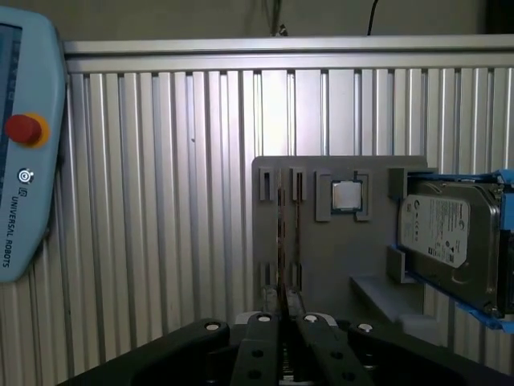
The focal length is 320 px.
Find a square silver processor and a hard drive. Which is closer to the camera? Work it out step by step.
Square silver processor: at (347, 200), depth ≈ 36.0 cm
Hard drive: at (452, 239), depth ≈ 27.4 cm
Depths: 27.4 < 36.0
Answer: hard drive
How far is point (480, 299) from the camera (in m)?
0.243
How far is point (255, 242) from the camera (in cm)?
37.4
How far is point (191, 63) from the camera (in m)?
0.365
